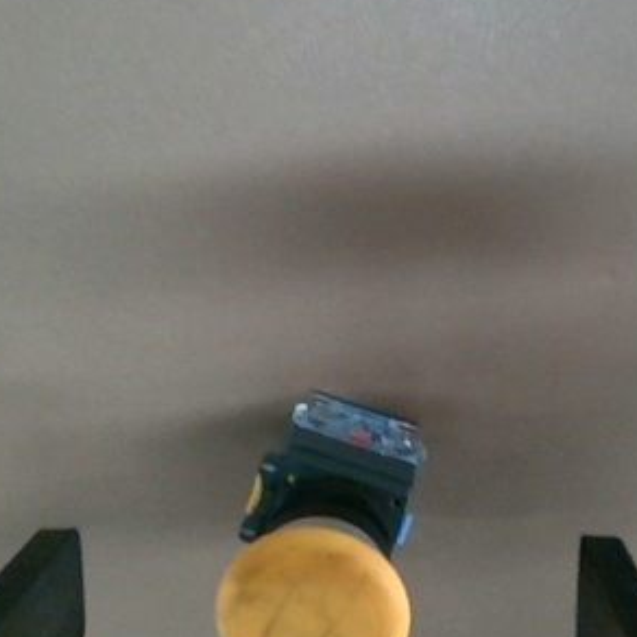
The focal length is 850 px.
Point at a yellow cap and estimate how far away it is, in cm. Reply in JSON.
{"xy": [313, 616], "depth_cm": 16.5}
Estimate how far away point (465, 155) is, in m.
0.22
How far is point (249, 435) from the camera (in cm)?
24.3
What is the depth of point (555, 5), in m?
0.21
